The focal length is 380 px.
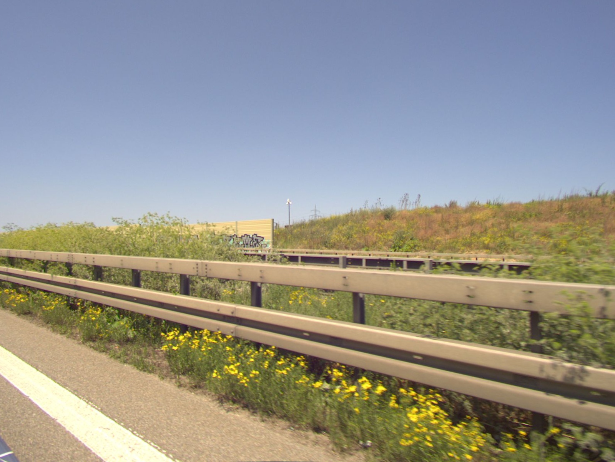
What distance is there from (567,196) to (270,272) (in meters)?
32.8

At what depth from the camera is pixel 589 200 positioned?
30013mm

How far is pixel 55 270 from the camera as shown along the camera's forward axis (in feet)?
26.7

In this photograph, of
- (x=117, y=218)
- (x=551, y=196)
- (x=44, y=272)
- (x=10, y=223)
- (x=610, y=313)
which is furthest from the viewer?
(x=551, y=196)

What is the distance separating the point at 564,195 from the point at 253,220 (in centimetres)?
2669

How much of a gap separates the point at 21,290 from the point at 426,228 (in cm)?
2821

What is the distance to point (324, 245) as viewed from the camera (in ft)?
114

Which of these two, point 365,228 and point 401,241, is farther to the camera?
point 365,228

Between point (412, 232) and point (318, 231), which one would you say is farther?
point (318, 231)

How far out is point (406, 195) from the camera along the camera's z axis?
126 ft

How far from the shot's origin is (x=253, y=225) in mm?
38173

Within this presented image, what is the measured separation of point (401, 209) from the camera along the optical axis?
3794cm

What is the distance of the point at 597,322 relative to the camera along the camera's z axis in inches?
95.9

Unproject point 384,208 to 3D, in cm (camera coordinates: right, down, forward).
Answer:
(718, -204, 3680)

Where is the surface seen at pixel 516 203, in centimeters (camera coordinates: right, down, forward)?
(1682, -217, 3236)

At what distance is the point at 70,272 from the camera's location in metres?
8.05

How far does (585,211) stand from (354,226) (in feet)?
56.4

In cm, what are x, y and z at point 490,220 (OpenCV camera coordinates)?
(1404, -80, 3073)

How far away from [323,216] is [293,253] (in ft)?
116

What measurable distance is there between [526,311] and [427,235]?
29146 mm

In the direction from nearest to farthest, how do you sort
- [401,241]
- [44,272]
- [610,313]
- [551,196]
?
[610,313] → [44,272] → [401,241] → [551,196]

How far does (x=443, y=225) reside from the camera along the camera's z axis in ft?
106

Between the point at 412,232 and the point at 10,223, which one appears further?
the point at 412,232
